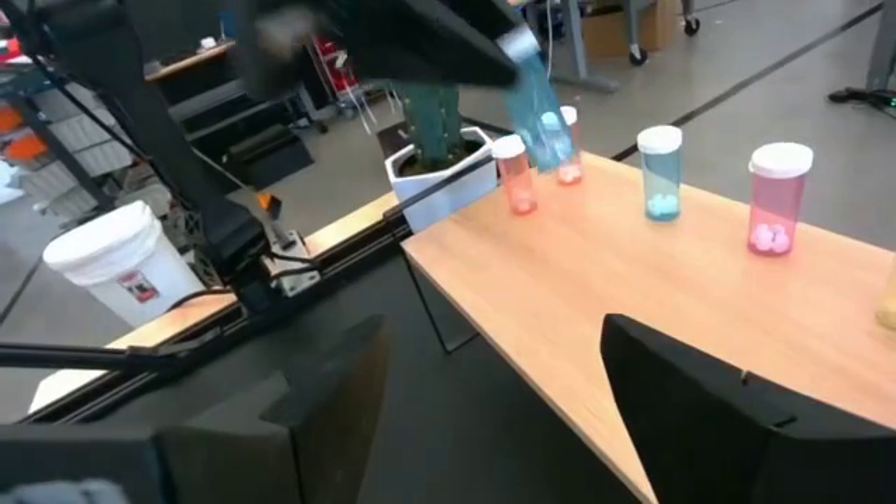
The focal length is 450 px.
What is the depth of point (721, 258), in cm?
27.6
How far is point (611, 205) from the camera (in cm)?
35.2
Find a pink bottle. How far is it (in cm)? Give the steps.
Location: (777, 199)
Opposite edges: (759, 252), (785, 143)
Span in pixels = sqrt((785 - 759)**2 + (252 - 143)**2) = 112 px
Physical span ~ 6.5 cm
Depth = focal length * physical span / span in pixels = 450 * 6.5 / 112 = 26.1 cm
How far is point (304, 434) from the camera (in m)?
0.061
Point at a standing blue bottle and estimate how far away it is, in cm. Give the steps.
Location: (660, 174)
Opposite edges: (660, 125), (660, 220)
Span in pixels = 220 - 125 = 95 px
Physical span ~ 6.6 cm
Depth = focal length * physical span / span in pixels = 450 * 6.6 / 95 = 31.3 cm
